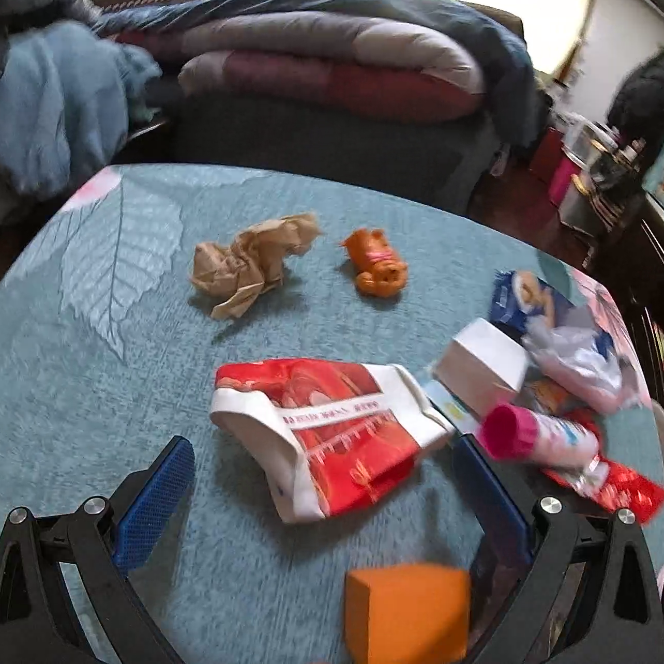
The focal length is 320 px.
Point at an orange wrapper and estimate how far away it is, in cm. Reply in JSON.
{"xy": [378, 263], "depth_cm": 16.6}
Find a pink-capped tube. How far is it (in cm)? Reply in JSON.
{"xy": [539, 437], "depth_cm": 10.0}
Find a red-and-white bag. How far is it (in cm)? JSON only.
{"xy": [327, 432], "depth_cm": 9.9}
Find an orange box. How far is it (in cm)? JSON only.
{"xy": [407, 613], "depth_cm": 6.7}
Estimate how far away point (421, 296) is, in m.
0.18
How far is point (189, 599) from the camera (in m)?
0.09
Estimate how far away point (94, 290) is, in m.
0.15
